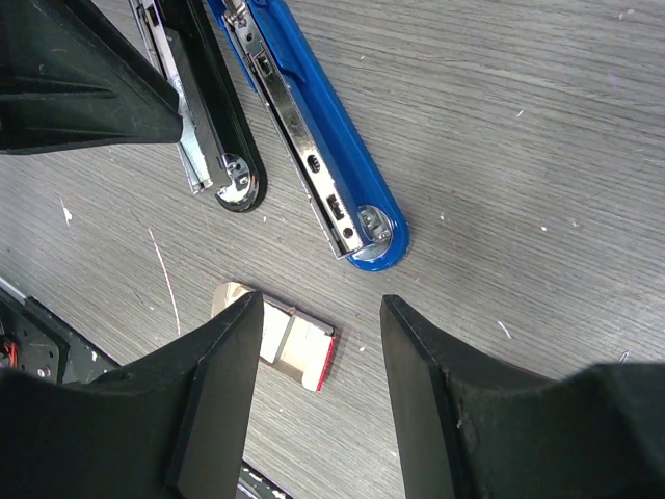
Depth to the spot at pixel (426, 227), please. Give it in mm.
I'd estimate 203 mm.
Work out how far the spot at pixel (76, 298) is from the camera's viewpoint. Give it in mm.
Looks like 349 mm.
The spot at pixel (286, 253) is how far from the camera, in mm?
It's 243 mm away.
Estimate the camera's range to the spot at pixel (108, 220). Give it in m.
Roughly 0.312 m from the viewpoint.
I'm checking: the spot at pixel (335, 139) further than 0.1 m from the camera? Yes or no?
Yes
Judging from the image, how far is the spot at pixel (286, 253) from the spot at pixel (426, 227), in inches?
My estimate is 3.3 in.
